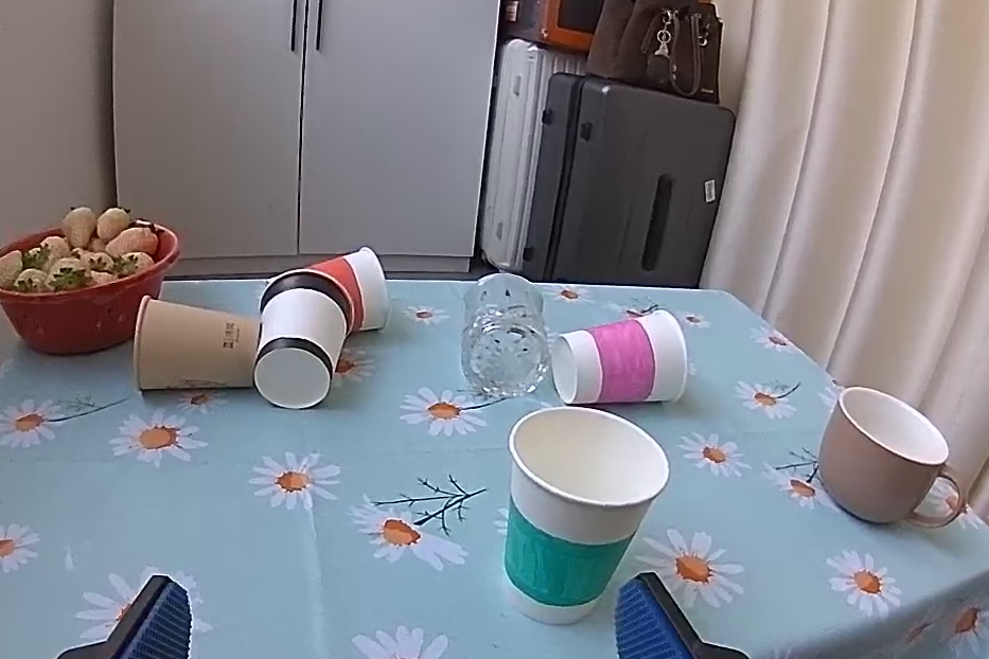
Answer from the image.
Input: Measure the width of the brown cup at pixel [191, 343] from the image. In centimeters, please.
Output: 6.0 cm
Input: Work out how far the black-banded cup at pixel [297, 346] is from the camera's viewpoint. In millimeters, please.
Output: 437 mm
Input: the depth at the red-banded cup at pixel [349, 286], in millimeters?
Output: 530 mm
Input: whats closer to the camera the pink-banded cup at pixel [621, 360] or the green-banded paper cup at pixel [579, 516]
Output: the green-banded paper cup
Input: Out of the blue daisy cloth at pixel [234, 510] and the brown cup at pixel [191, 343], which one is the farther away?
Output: the brown cup
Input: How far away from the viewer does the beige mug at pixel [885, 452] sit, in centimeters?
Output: 35.7 cm
